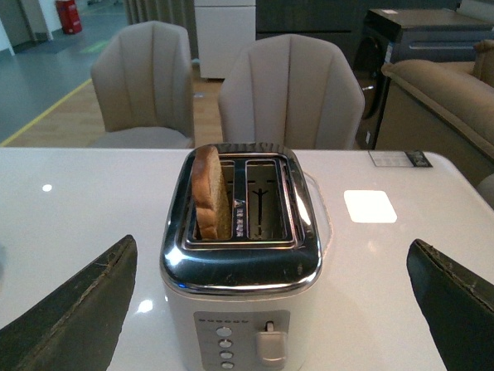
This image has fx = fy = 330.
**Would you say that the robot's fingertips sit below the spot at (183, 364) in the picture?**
no

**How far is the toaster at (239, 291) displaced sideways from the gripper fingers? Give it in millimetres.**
left: 12 millimetres

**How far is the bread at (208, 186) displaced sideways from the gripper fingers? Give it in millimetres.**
left: 45 millimetres

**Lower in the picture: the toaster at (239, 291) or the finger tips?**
the toaster at (239, 291)

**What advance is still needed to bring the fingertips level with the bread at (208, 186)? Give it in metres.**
approx. 0.209 metres

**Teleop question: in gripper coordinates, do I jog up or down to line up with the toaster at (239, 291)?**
down

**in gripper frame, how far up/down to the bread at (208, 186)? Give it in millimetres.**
down: 108 millimetres

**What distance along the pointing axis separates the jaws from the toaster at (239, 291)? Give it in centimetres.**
approx. 11.1 centimetres

